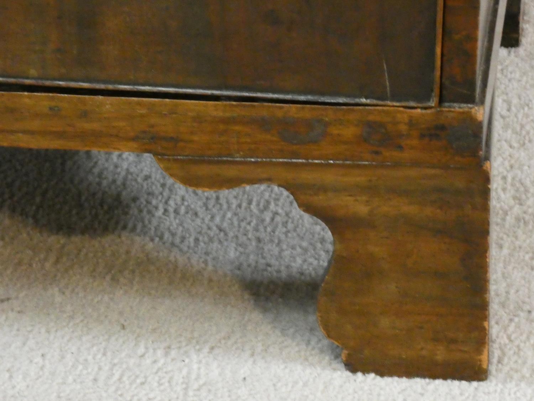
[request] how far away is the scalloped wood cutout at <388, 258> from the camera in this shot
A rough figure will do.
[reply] 0.78 meters or so.
